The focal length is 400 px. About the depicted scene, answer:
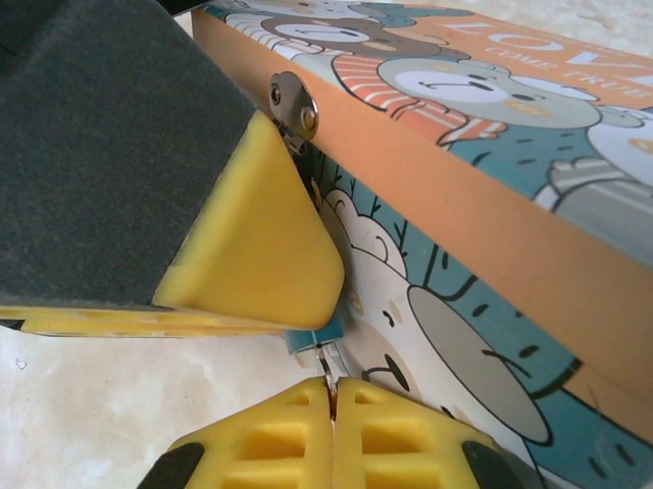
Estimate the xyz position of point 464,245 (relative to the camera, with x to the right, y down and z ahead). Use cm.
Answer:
(2.0, -0.1, 5.7)

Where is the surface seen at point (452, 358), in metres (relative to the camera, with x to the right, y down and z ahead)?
(0.022, 0.019, 0.069)

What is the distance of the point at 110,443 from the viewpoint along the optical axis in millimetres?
158

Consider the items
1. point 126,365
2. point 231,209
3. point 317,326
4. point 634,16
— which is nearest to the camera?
point 231,209

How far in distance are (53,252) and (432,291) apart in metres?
0.05

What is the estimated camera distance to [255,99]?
100mm

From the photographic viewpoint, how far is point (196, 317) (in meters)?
0.06

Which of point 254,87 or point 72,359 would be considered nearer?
point 254,87

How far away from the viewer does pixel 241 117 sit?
0.205 ft

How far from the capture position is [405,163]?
0.06 m

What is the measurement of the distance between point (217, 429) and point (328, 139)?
5.6 centimetres

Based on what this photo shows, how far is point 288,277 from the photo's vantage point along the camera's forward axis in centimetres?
7.1

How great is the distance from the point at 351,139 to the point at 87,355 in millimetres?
176

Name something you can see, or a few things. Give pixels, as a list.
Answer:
- key [324,368]

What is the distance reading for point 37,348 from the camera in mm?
190

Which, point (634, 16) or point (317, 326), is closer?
point (317, 326)

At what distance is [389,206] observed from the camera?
68 millimetres

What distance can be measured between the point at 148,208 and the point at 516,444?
0.218ft
